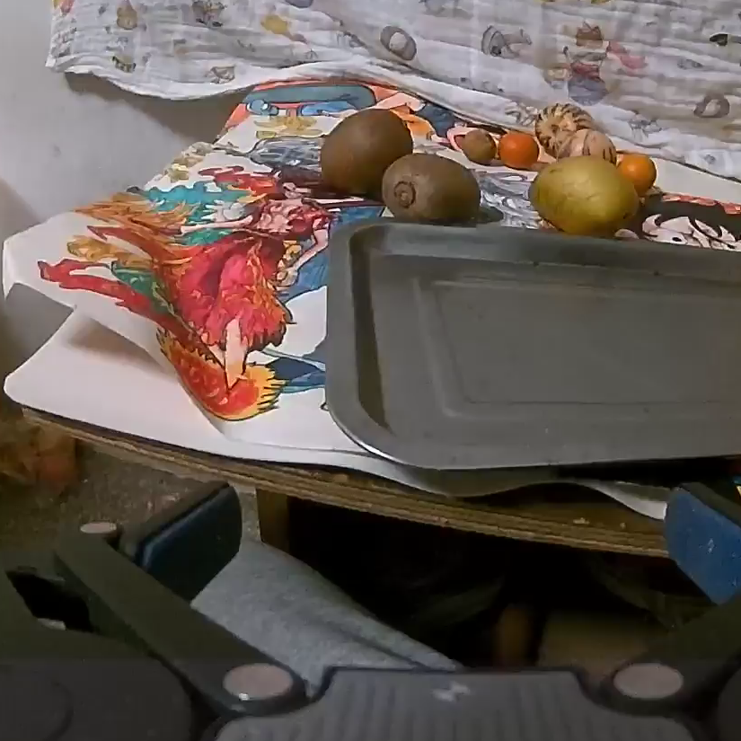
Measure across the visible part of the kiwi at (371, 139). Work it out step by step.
Real size ≈ 6.4 cm
Edges: (333, 188), (393, 114)
Size in pixels = √((393 − 333)² + (188 − 114)²) = 95 px
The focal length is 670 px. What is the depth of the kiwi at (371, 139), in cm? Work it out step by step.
Depth = focal length × real size / size in pixels = 670 × 6.4 / 95 = 45.1 cm
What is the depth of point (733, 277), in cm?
41.7
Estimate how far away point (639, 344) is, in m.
0.33
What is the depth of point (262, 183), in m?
0.41
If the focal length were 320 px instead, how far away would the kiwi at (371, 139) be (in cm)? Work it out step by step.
Depth = focal length × real size / size in pixels = 320 × 6.4 / 95 = 21.6 cm
